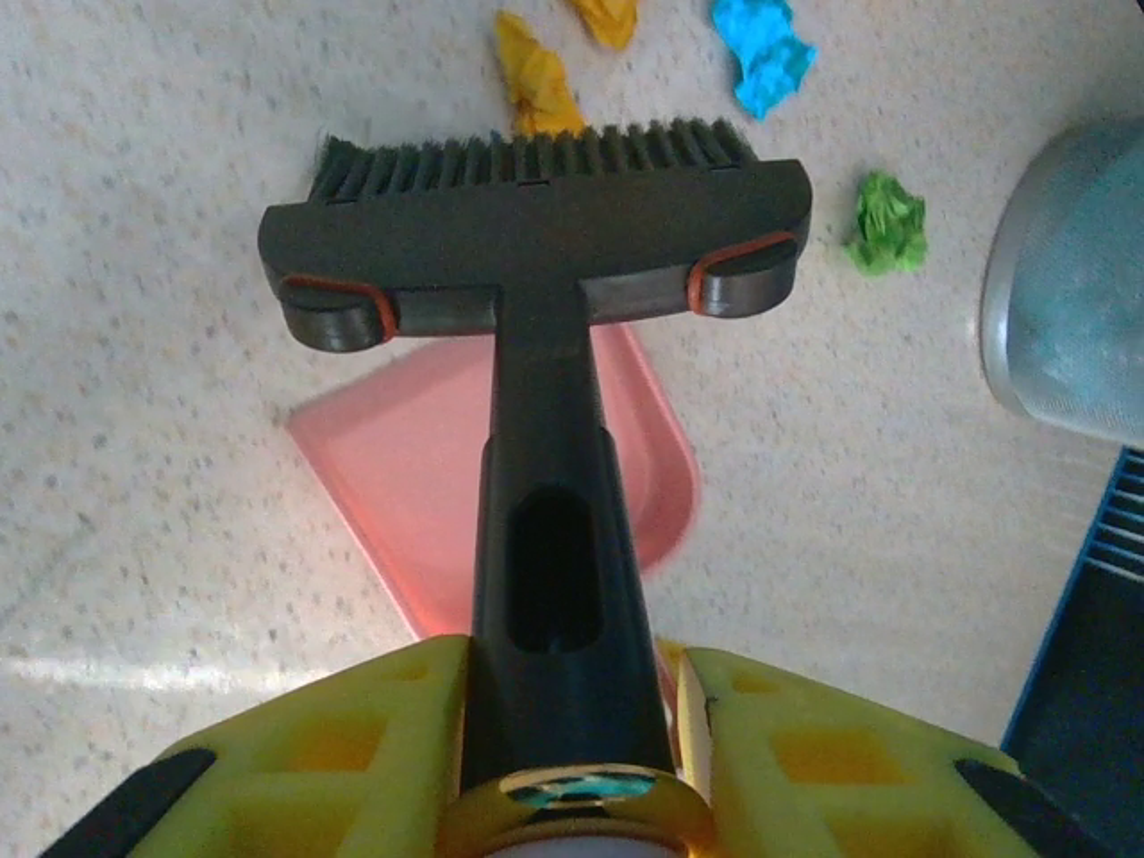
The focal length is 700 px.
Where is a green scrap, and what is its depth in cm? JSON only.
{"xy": [887, 245], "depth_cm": 36.0}
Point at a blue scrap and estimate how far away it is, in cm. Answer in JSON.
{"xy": [757, 31], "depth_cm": 29.6}
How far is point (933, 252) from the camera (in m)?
0.431
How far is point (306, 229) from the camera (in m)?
0.156
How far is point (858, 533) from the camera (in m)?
0.465
